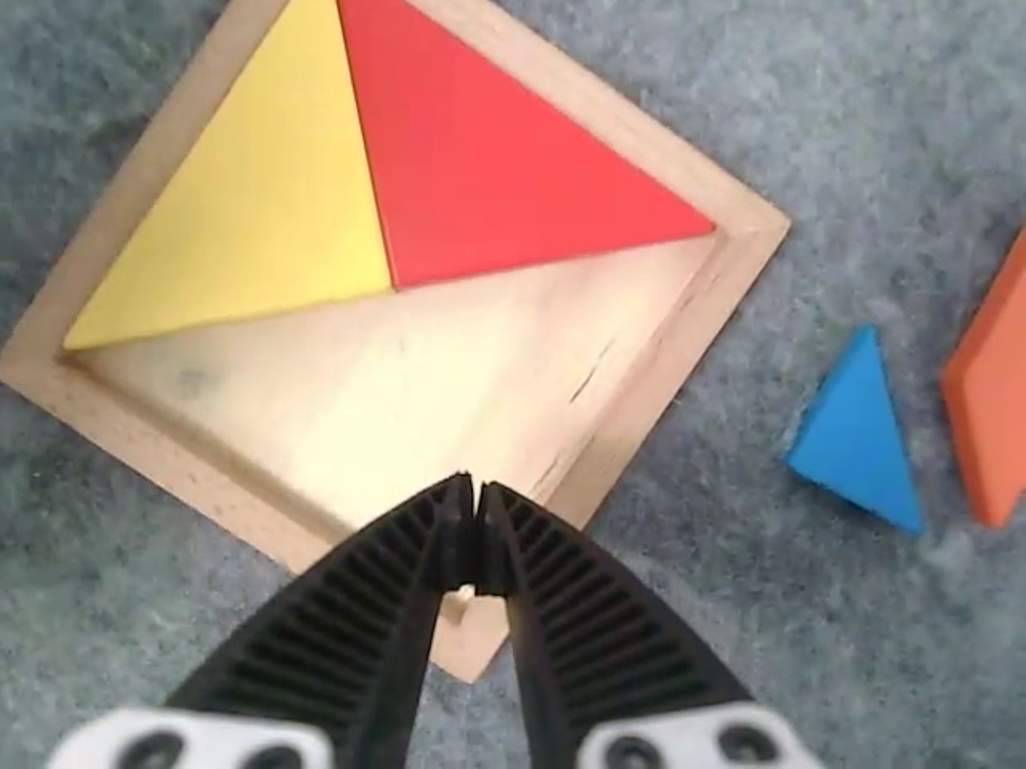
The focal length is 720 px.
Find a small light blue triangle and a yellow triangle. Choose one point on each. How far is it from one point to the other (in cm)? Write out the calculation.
Small light blue triangle: pixel (858, 423), depth ≈ 15.6 cm
Yellow triangle: pixel (258, 210), depth ≈ 14.8 cm
Gap in the image plane ≈ 13.4 cm
Depth gap = 15.6 - 14.8 = 0.8 cm
Total distance = sqrt(gap in the image plane^2 + depth gap^2) = sqrt(13.4^2 + 0.8^2) = 13.4 cm
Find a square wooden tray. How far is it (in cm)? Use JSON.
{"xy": [674, 343], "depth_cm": 15.3}
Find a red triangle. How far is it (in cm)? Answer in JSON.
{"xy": [483, 161], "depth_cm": 15.0}
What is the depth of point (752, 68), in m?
0.160
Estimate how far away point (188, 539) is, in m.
0.161
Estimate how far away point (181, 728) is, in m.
0.071
